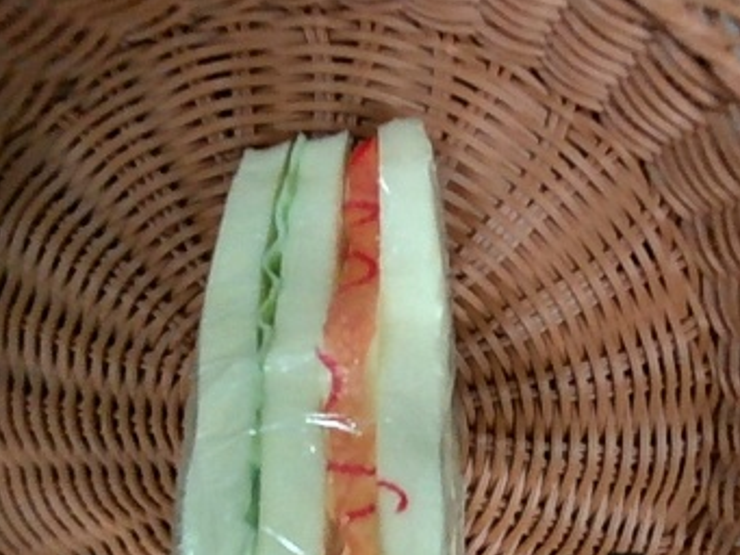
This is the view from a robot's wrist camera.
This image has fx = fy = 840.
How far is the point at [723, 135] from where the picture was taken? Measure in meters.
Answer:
0.176m
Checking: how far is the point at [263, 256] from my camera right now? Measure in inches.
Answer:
7.2in
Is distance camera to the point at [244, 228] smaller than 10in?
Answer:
yep
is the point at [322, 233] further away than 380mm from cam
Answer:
nope
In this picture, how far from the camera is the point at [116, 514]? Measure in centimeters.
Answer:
25.2cm
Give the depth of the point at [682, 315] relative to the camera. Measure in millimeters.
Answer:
218mm
